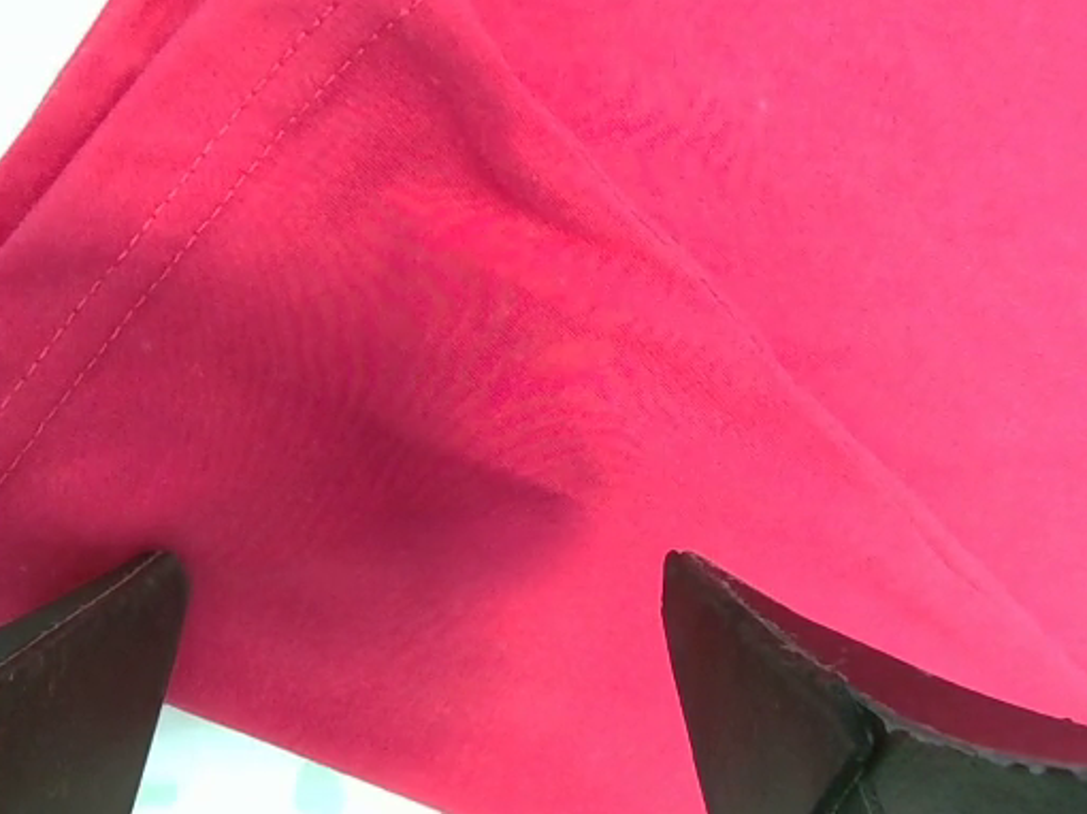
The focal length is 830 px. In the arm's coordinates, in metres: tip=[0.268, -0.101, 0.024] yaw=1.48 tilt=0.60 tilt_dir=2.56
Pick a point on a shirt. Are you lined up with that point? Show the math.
Shirt: at (474, 342)
Where the gripper would land if it went straight down: (399, 541)
Error right in the picture ≈ 0.013 m
Error up in the picture ≈ 0.038 m
Picture right, in the arm's axes = (cos(yaw), sin(yaw)) = (cos(1.48), sin(1.48)) = (0.091, 0.996)
Picture up, in the arm's axes = (-sin(yaw), cos(yaw)) = (-0.996, 0.091)
Move = error right × picture right + error up × picture up = 0.013 × (0.091, 0.996) + 0.038 × (-0.996, 0.091) = (-0.037, 0.016) m
Goal = tip + move = (0.268, -0.101) + (-0.037, 0.016) = (0.231, -0.085) m
Distance to move = √((-0.037)² + 0.016²) = 0.040 m
Lined up (within 0.02 m)? 0.040 ≥ 0.02, so no
